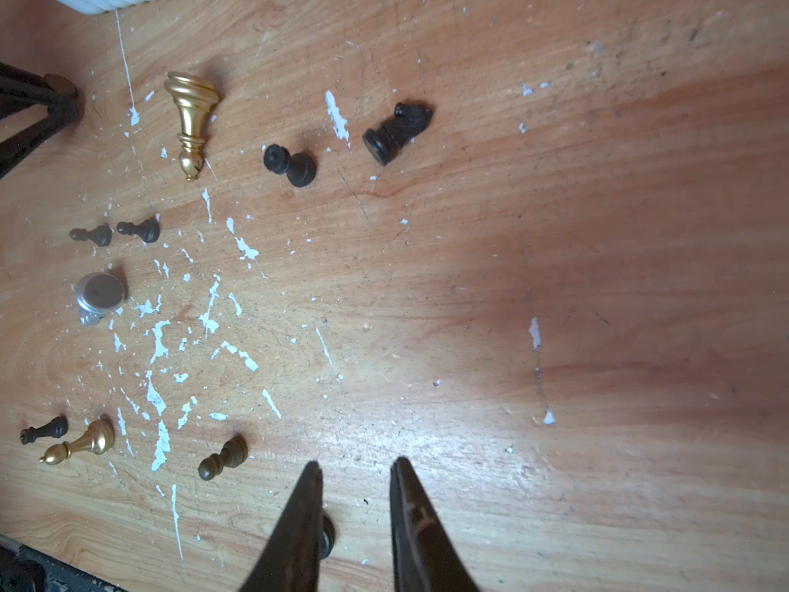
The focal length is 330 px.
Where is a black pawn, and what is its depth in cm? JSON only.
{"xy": [298, 165], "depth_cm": 17.5}
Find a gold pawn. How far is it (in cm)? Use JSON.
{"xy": [97, 438], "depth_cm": 26.2}
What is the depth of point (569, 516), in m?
0.139
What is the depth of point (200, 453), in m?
0.229
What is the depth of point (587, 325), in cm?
13.5
